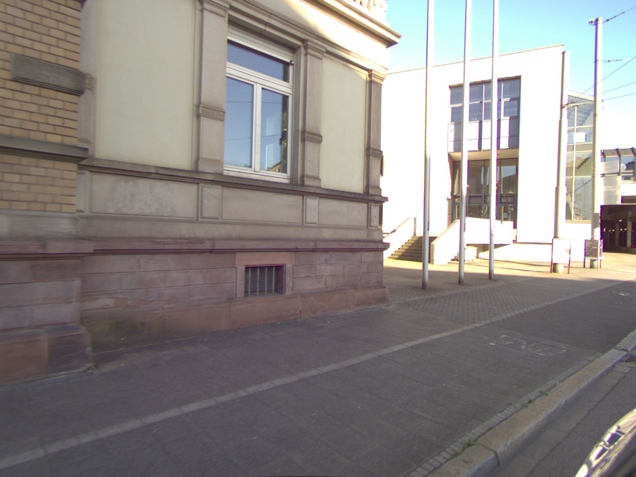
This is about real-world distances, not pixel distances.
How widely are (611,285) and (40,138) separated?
1368 centimetres

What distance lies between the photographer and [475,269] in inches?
594

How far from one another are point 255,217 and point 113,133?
2122mm

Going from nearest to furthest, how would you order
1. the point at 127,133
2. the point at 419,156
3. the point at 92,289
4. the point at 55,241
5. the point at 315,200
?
the point at 55,241, the point at 92,289, the point at 127,133, the point at 315,200, the point at 419,156

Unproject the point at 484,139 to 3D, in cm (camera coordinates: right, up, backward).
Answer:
(977, 560, -2354)

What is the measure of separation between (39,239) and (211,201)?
213 cm

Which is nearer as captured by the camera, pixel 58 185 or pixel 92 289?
pixel 58 185

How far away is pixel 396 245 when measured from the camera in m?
20.0

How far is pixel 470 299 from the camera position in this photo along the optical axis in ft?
27.3

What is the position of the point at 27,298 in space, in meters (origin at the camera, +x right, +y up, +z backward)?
(-2.58, -0.51, -3.42)

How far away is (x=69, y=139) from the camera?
11.9 ft

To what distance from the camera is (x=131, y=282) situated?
4514 mm

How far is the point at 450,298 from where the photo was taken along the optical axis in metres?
8.40

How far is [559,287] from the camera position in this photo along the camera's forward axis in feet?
35.2

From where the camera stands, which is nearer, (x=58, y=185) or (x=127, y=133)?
(x=58, y=185)

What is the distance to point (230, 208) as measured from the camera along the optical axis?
5.48 m

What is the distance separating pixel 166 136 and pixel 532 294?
854cm

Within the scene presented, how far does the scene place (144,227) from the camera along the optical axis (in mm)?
4637

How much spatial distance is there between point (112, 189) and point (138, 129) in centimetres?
79

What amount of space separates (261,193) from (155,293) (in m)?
2.05

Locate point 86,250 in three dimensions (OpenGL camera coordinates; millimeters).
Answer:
(-2208, -111, -3679)

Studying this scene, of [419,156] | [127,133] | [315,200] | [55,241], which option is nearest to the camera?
[55,241]
